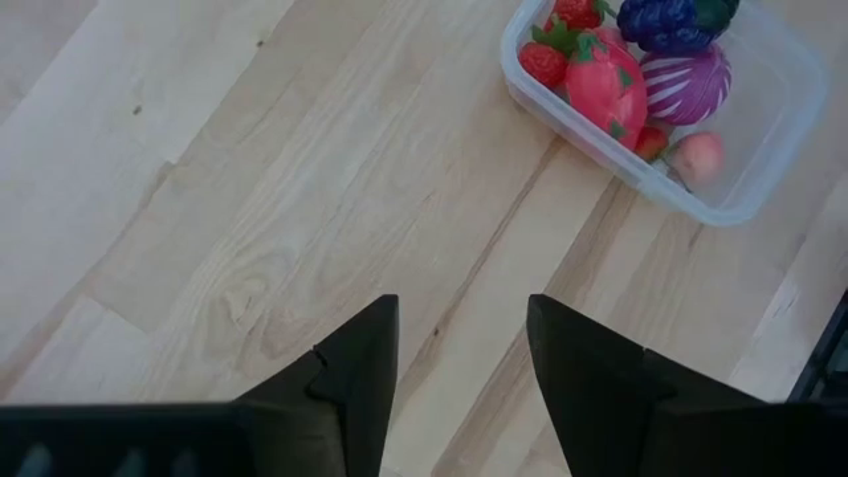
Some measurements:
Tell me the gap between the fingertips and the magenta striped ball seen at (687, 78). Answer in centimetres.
Around 22.3 cm.
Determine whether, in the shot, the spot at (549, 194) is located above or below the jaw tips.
Above.
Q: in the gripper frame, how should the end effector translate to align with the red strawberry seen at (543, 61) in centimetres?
Right by 5.7 cm, up by 7.0 cm.
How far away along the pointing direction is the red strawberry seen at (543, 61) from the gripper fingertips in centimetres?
Around 17.5 cm.
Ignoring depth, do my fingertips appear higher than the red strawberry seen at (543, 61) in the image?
No.
